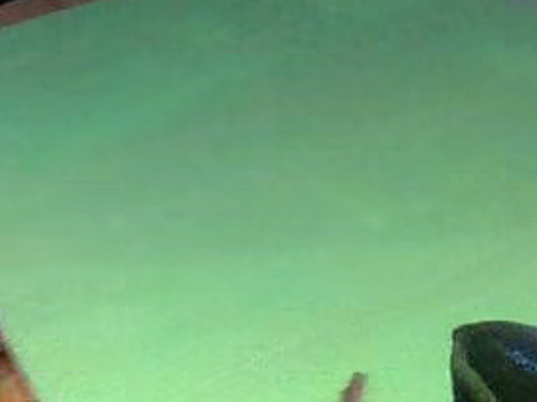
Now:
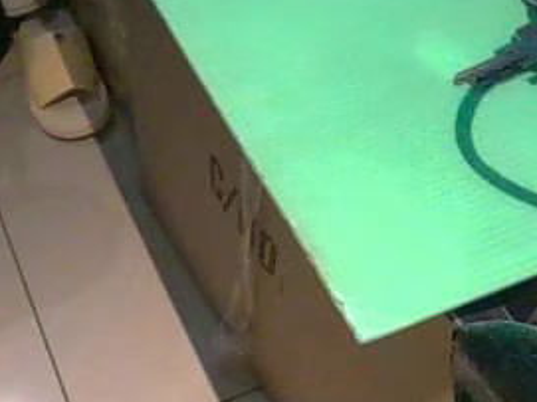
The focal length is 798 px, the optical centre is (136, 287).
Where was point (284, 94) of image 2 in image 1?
out of view
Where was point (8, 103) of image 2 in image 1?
out of view
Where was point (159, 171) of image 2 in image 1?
out of view
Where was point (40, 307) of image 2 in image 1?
out of view
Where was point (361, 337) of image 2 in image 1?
out of view
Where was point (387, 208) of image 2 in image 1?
out of view
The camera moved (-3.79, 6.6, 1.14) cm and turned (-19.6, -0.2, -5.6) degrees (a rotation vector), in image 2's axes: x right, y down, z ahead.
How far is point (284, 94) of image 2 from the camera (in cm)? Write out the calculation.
In image 1: out of view, so can't triangulate
Depth ≈ 30.6 cm
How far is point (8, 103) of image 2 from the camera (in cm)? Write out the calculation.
In image 1: out of view, so can't triangulate
Depth ≈ 103.3 cm
